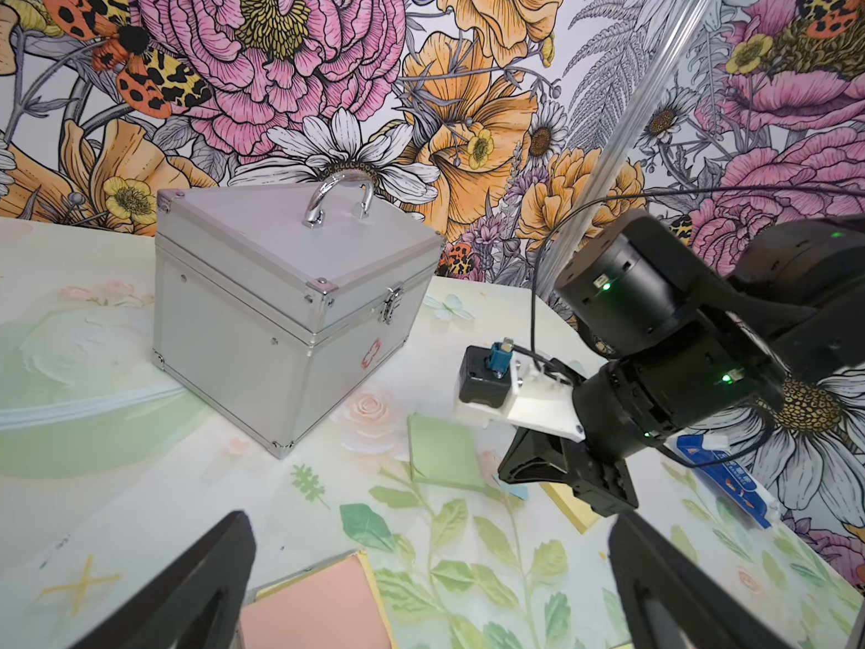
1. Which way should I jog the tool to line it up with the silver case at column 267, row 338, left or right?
left
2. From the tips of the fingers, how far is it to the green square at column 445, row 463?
30.7 centimeters
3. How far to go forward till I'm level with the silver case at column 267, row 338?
18.3 centimeters
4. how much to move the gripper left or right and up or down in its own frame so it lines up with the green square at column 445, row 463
0.9 centimeters to the right, 21.1 centimeters down
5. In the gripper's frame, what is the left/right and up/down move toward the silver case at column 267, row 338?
12.6 centimeters to the left, 4.9 centimeters down
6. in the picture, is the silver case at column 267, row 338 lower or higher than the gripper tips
higher
